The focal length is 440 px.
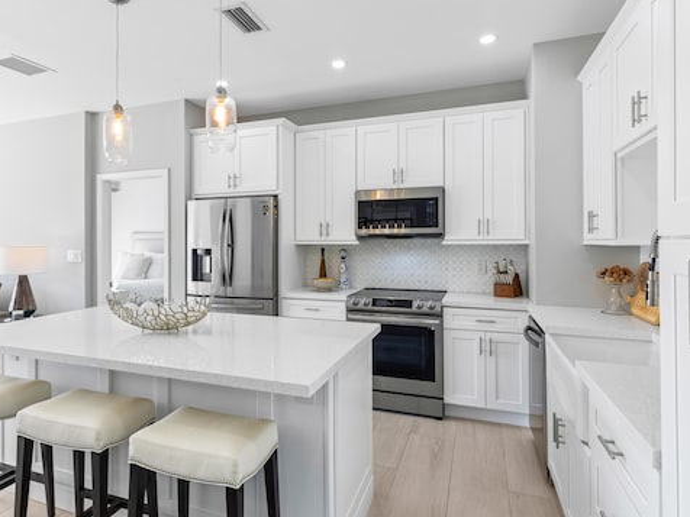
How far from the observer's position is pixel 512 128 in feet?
11.8

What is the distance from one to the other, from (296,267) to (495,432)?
2185 millimetres

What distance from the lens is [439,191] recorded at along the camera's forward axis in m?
3.72

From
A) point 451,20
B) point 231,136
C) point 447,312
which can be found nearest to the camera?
point 231,136

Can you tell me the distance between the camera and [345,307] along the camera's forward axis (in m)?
3.75

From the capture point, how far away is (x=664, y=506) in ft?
3.67

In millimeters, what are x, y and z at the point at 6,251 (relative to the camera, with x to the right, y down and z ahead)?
(-3268, -69, 3902)

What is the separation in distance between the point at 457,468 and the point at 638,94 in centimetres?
225

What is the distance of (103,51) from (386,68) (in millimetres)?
2199

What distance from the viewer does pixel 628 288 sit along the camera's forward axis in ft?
10.4

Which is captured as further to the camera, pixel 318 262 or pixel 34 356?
pixel 318 262

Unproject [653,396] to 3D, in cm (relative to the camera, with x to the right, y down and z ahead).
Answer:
(99, 45, 155)

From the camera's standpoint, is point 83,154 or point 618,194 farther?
point 83,154

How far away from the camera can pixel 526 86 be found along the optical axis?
3820mm

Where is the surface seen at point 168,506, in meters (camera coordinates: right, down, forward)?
(-0.81, 1.13, 1.95)

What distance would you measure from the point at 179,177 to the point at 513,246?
3188 mm

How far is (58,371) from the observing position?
2.10 meters

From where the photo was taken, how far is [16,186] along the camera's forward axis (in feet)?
15.4

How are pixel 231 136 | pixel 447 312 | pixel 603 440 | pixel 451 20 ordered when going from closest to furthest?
pixel 603 440
pixel 231 136
pixel 451 20
pixel 447 312

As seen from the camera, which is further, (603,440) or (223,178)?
(223,178)

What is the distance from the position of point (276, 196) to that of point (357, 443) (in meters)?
2.45

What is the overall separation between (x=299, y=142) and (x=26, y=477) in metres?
3.32

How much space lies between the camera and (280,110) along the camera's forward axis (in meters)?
4.59
